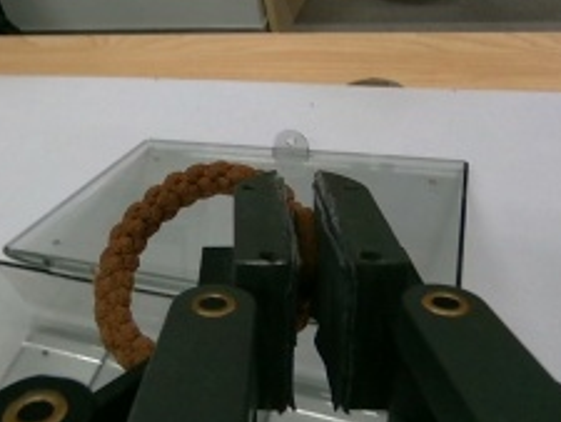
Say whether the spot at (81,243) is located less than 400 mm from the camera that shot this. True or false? true
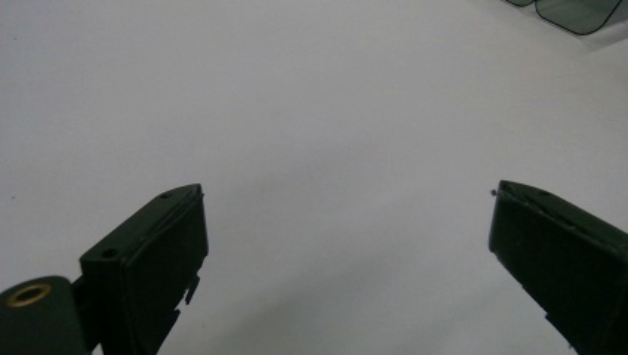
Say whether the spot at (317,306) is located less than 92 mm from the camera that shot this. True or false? false
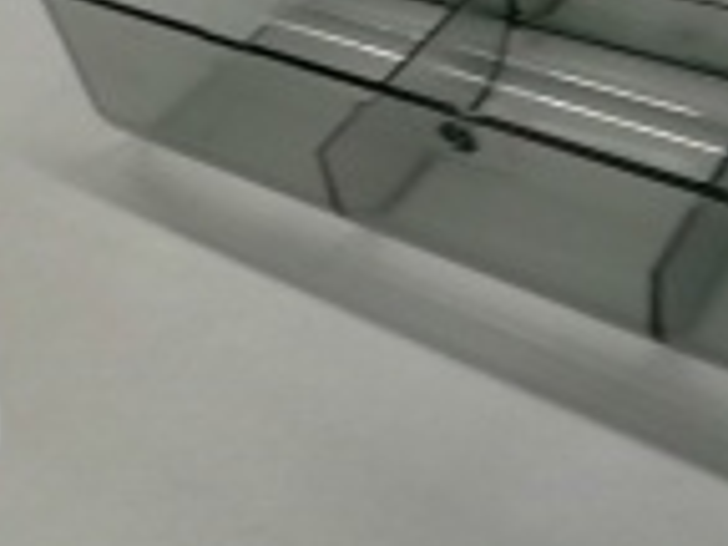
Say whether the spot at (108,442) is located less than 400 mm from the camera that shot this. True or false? true
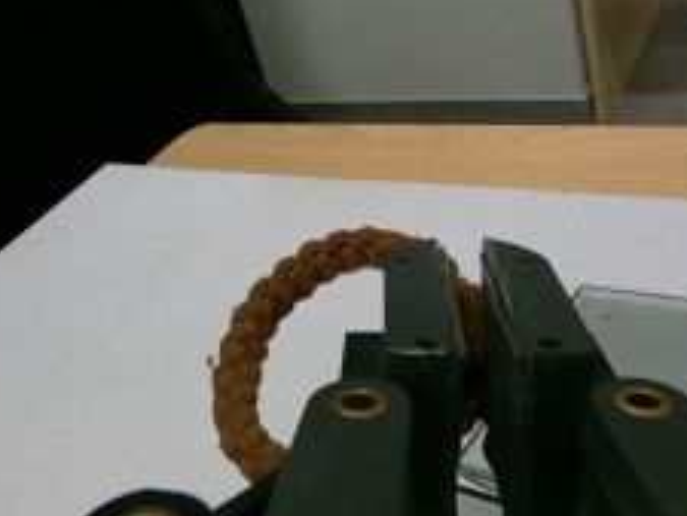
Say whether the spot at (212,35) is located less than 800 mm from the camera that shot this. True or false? false
